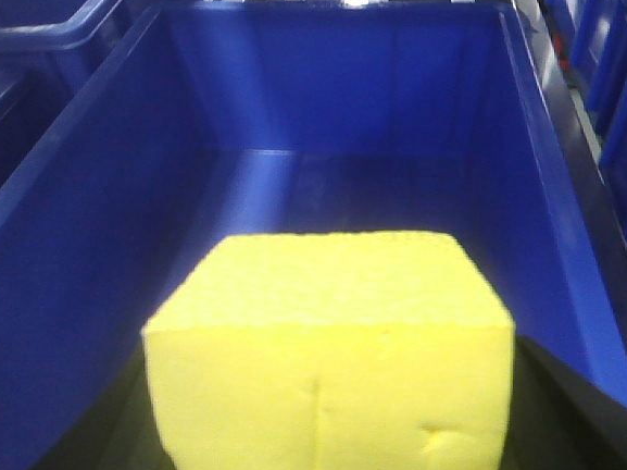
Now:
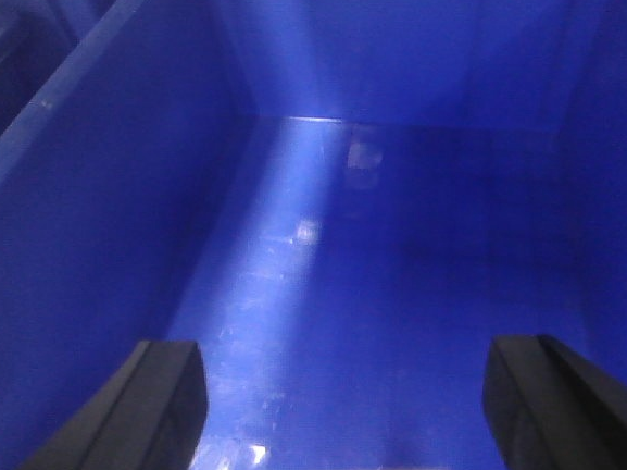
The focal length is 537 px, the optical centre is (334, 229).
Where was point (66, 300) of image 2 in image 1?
[71, 289]
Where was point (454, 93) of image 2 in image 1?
[381, 125]
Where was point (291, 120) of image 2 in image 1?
[249, 153]
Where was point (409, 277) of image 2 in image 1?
hidden
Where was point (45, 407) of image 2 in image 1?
[55, 371]
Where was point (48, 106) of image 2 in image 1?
[56, 140]
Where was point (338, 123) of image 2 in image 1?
[288, 154]
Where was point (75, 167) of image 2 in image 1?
[76, 186]
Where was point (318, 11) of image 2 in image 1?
[266, 64]
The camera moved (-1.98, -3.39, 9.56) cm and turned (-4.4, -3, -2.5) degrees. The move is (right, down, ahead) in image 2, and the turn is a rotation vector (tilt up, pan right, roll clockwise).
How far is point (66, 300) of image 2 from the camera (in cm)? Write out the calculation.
Match in image 1: (71, 289)
Lens distortion: small
Without the rotation = (71, 289) rotated by (4.4, 3, 2.5) degrees = (105, 236)
Parallax in y = 236 - 300 = -64 px
Pixels from centre = 236 - 229 = 7 px
Depth = (focal length * move down - pixels from centre * move ahead) / parallax = (537 * (-3.39) - 7 * 9.56) / (-64) = (-1820.43 - 66.92) / (-64) = -1887.35 / (-64) = 29.5 cm
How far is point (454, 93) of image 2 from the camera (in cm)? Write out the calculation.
Match in image 1: (381, 125)
Lens distortion: small
Without the rotation = (381, 125) rotated by (4.4, 3, 2.5) degrees = (416, 84)
Parallax in x = 416 - 454 = -38 px
Pixels from centre = 416 - 334 = 82 px
Depth = (focal length * move right - pixels from centre * move ahead) / parallax = (537 * (-1.98) - 82 * 9.56) / (-38) = (-1063.26 - 783.92) / (-38) = -1847.18 / (-38) = 48.6 cm
